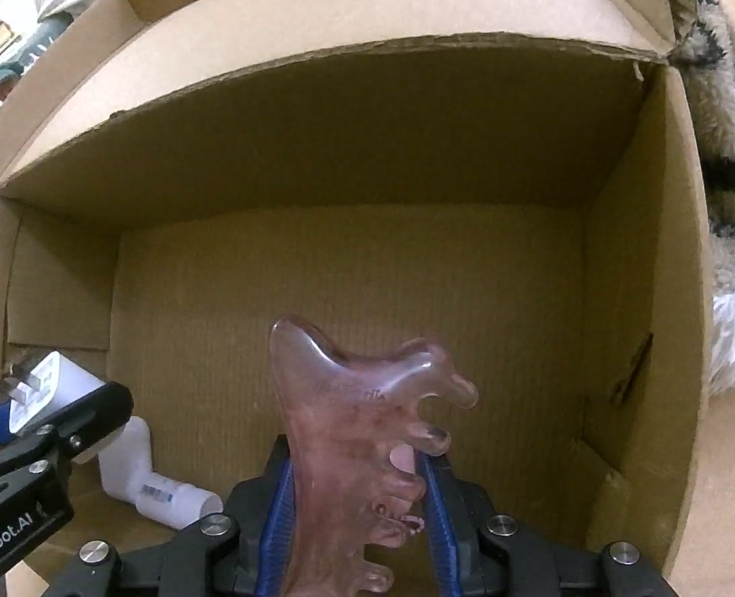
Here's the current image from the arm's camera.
[request] Which is farther from the spot the photo was taken from, the surface at 687,250 or the surface at 310,213? Tell me briefly.
[reply] The surface at 310,213 is more distant.
[request] Does the surface at 144,518 appear closer to the camera than the surface at 600,485 in this picture? Write 1 for yes and 0 for no.
[reply] 0
[request] At what distance from the camera does the surface at 308,50 appear in millimeters? Tell me briefly.
[reply] That's 90 millimetres.
[request] From the camera's point of view, is the surface at 63,273 more than 400 millimetres away? Write 1 for yes and 0 for no.
[reply] 0
[request] How far is the surface at 74,338 from where the picture was taken in millimeters? Tell me briefly.
[reply] Its depth is about 204 millimetres.
